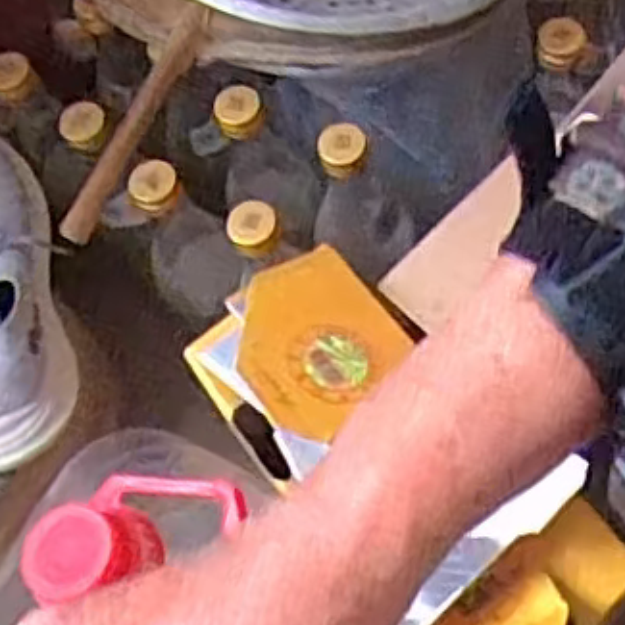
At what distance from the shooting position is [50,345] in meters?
0.674

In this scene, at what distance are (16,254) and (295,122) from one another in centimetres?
19.5

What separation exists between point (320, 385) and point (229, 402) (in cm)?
6.1

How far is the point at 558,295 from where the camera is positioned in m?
0.281

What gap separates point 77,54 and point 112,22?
139mm

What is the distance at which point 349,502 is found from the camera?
27.6cm

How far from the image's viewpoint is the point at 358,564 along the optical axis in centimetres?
27.1

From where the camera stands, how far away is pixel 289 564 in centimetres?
27.1

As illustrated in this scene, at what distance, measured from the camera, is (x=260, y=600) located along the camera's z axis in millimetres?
268

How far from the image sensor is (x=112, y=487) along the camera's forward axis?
0.543 meters

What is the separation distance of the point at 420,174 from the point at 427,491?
520 millimetres

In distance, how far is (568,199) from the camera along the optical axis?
0.289 meters

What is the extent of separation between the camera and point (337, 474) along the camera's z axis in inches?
11.15

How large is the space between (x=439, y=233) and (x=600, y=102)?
147mm

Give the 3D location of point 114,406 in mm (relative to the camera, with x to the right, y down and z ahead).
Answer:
(-144, 67, 829)

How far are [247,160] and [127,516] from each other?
310mm

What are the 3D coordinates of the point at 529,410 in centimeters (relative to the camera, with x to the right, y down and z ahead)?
(5.6, 2.5, 28.0)

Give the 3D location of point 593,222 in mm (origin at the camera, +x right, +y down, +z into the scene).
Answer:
(75, -24, 283)
